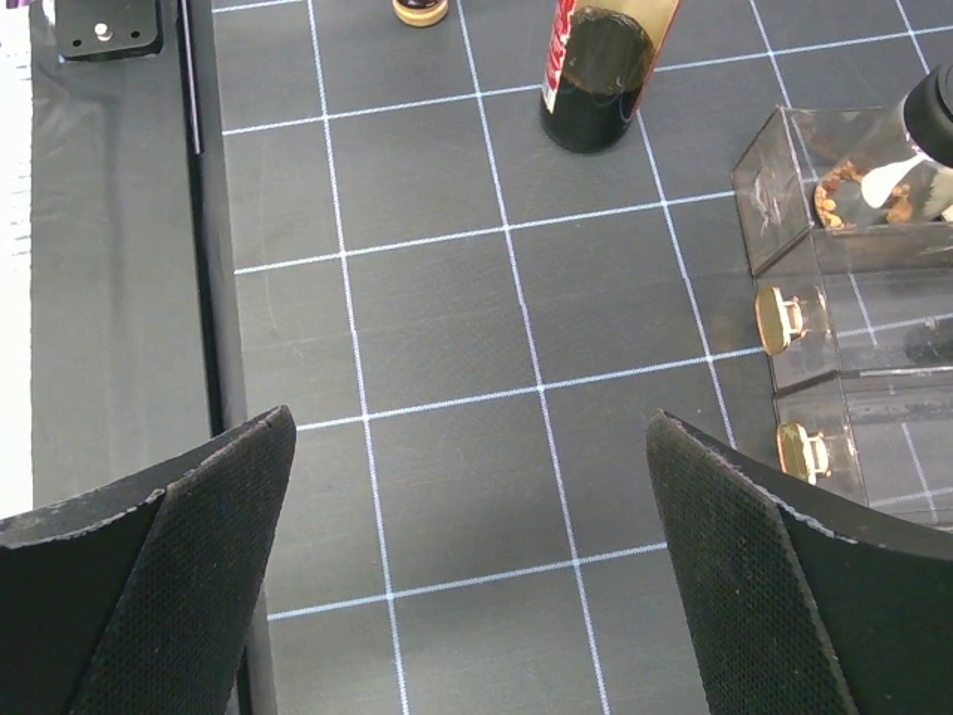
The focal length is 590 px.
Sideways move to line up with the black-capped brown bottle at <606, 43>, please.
Maybe 6.9 centimetres right.
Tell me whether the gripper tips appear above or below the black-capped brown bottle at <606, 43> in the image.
The gripper tips appear below the black-capped brown bottle at <606, 43> in the image.
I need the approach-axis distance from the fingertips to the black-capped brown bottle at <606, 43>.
The black-capped brown bottle at <606, 43>: 24.1 centimetres.
